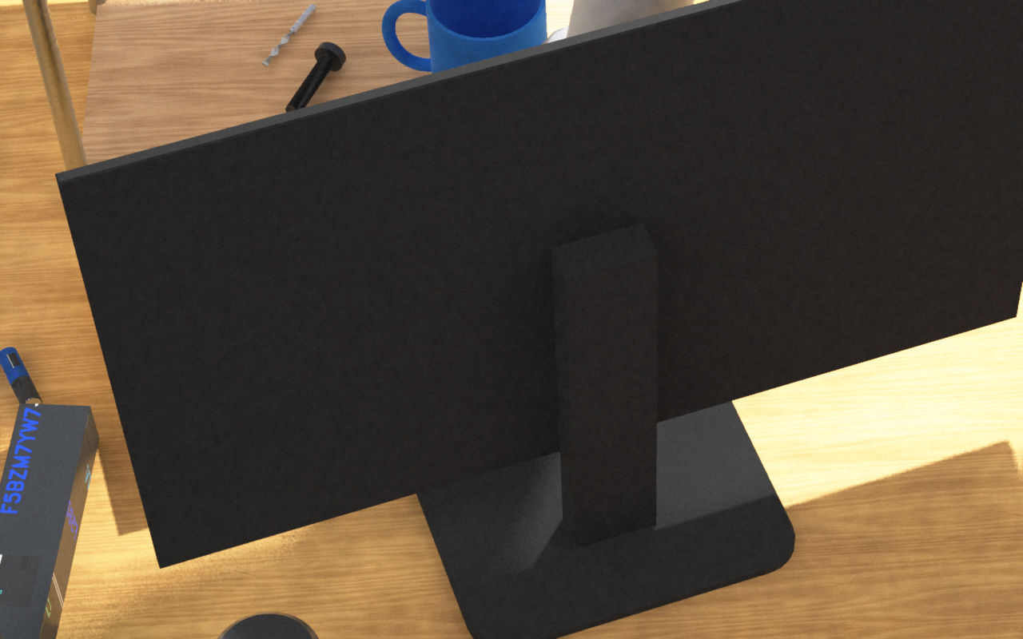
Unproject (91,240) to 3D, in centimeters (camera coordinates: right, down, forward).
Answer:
(-21.7, -4.1, 134.1)

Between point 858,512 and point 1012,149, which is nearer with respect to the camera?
point 1012,149

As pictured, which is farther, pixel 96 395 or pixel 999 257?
pixel 96 395

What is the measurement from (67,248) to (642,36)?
0.631 meters

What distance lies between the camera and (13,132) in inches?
75.67

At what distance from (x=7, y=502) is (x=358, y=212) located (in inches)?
15.95

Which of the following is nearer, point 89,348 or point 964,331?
point 964,331

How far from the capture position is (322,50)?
1920 mm

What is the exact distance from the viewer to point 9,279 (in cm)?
183.2

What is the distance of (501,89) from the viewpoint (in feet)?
4.446

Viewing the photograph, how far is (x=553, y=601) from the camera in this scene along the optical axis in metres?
1.634

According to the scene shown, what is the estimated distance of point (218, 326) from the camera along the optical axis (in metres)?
1.424

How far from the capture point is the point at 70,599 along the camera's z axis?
5.452 feet

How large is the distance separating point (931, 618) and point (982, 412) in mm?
168

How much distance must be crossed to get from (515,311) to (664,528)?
0.781ft

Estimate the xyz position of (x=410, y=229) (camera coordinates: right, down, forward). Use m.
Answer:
(-0.055, -0.049, 1.415)

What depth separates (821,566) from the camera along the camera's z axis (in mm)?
1655
